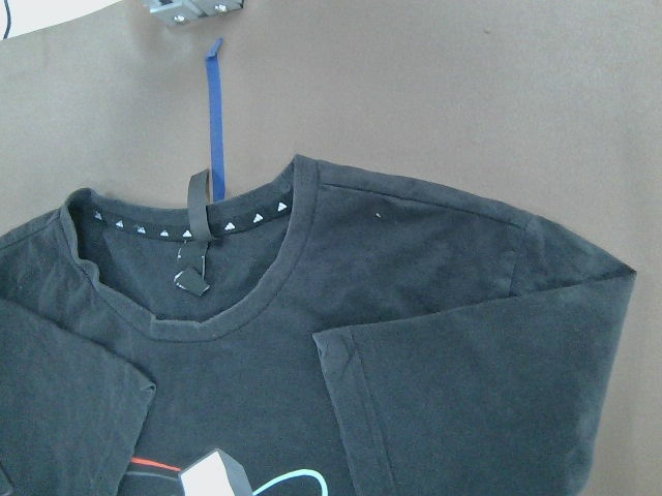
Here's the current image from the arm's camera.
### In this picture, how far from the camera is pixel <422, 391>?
Approximately 285 millimeters.

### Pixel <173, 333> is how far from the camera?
Approximately 335 millimeters.

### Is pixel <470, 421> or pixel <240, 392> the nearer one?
Pixel <470, 421>.

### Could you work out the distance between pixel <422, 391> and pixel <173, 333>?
Approximately 174 millimeters.

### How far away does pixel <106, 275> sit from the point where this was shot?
Approximately 359 millimeters.

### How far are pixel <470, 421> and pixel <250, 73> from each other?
Approximately 267 millimeters.

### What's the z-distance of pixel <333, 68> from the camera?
Approximately 316 millimeters.

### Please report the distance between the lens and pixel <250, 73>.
Approximately 334 millimeters.

